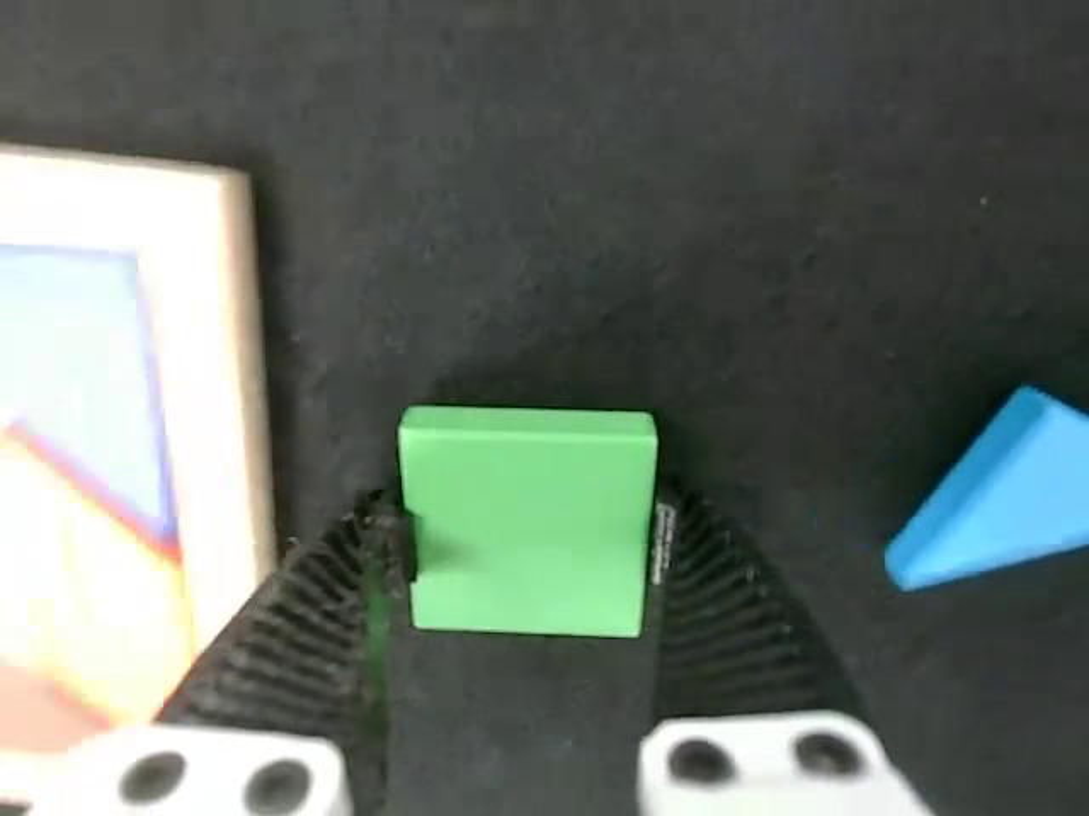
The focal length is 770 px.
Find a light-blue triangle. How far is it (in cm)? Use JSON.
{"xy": [994, 493], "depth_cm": 11.5}
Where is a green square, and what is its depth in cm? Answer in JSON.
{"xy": [528, 493], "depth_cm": 11.4}
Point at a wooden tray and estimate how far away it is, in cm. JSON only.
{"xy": [240, 340], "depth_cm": 11.3}
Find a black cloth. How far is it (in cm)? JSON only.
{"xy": [681, 206], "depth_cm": 10.8}
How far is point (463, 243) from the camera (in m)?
0.11
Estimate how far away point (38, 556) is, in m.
0.13
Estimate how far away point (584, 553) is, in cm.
11.8
